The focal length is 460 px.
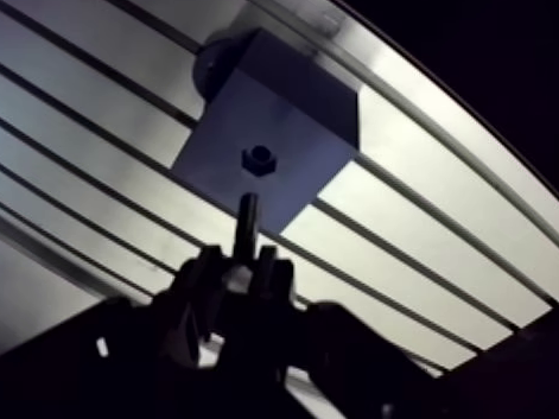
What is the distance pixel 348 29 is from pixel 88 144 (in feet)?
0.699

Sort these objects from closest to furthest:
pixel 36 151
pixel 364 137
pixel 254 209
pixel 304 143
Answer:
1. pixel 254 209
2. pixel 304 143
3. pixel 364 137
4. pixel 36 151

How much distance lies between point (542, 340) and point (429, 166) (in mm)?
2274

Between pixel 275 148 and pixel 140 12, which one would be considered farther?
pixel 140 12

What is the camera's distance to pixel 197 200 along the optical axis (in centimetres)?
35.3

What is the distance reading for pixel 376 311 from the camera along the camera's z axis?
410 millimetres

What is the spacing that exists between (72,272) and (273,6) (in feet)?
1.074

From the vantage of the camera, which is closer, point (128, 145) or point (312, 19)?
point (312, 19)

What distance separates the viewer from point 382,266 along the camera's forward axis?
37.1 centimetres

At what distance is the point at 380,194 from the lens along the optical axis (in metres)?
0.325

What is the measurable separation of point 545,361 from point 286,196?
92.76 inches

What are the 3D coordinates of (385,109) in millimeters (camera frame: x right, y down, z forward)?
(67, -64, 282)

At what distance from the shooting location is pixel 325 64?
26.9cm

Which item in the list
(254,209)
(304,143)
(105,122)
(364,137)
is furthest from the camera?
(105,122)

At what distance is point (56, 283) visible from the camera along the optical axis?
432 mm

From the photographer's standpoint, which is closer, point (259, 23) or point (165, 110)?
point (259, 23)

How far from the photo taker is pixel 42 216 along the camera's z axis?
1.287 feet

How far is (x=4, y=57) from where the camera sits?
0.290m

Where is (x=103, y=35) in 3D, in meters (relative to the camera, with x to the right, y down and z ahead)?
(-0.120, -0.116, 0.274)

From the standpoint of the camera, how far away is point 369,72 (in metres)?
0.279

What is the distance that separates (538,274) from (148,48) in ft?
1.193

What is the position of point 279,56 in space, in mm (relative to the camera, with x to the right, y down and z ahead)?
(-1, -85, 245)

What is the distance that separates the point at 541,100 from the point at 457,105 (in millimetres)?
830
